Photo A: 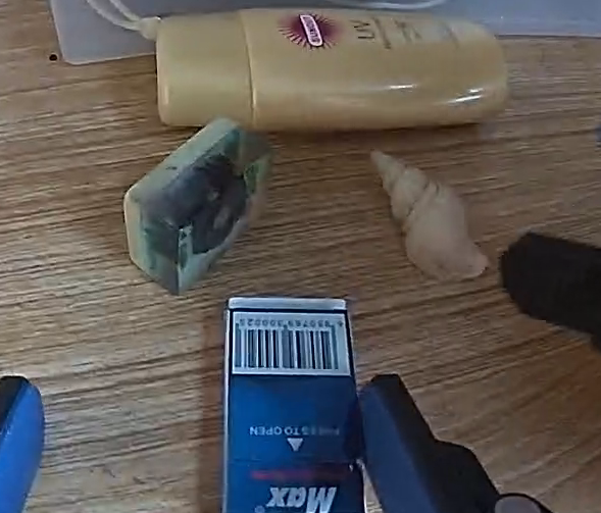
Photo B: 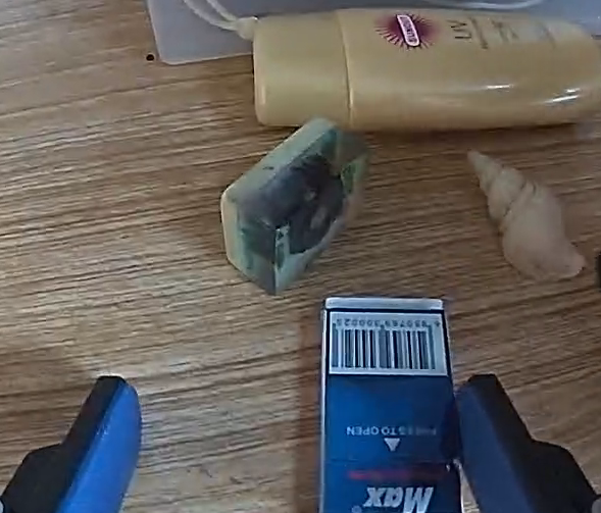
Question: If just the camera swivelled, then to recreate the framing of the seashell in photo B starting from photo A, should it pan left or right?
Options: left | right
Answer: left

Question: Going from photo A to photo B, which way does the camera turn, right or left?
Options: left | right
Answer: left

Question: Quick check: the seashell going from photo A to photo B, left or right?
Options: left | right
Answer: right

